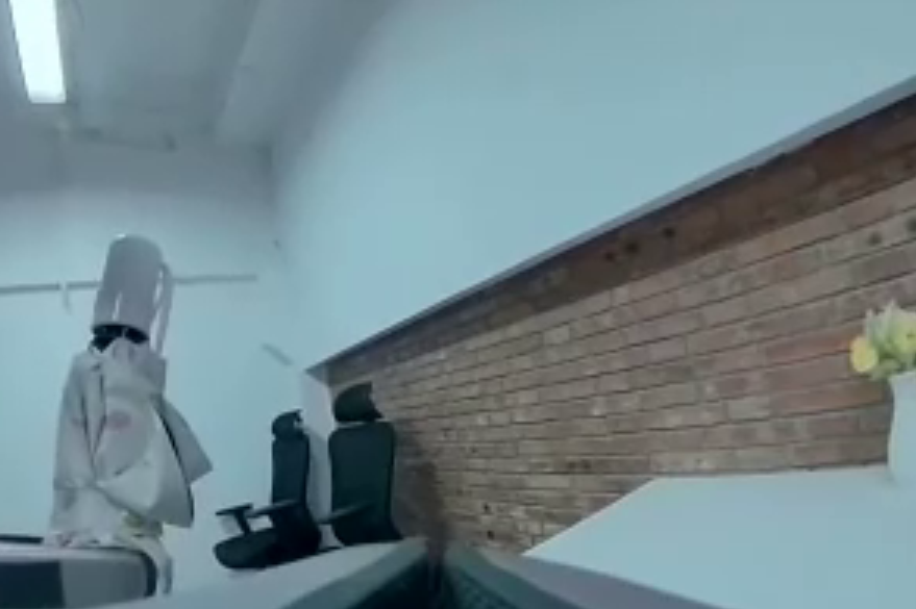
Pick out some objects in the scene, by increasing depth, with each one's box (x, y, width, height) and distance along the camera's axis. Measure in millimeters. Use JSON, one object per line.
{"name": "black office chair", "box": [322, 384, 78, 163], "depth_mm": 2126}
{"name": "black office chair", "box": [216, 412, 106, 160], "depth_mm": 2504}

